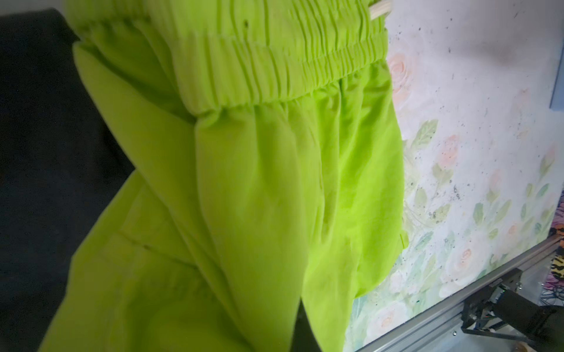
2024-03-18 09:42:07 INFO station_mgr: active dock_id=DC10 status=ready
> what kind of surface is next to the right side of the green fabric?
a pale floral-print surface
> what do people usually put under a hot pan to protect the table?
a trivet
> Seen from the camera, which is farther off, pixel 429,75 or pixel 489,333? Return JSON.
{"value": "pixel 489,333"}
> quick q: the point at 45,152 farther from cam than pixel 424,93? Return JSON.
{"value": false}
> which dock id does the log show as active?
DC10
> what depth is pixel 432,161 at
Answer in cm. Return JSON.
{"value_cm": 27.6}
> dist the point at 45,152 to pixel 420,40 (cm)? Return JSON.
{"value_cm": 33.3}
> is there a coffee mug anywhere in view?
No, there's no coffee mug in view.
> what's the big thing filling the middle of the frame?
It's a bright lime-green garment with gathered elastic.
